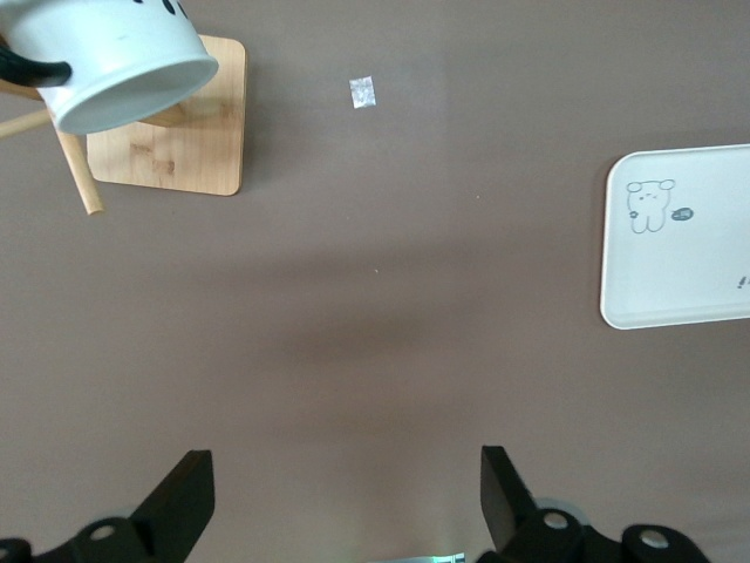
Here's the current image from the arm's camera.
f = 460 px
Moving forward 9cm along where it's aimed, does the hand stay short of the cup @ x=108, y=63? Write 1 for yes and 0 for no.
0
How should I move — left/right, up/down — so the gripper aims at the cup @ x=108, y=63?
About 12.0cm left and 16.4cm up.
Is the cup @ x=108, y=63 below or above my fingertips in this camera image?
The cup @ x=108, y=63 appears above the fingertips in the camera image.
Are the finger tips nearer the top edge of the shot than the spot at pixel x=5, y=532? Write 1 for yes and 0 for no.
1.
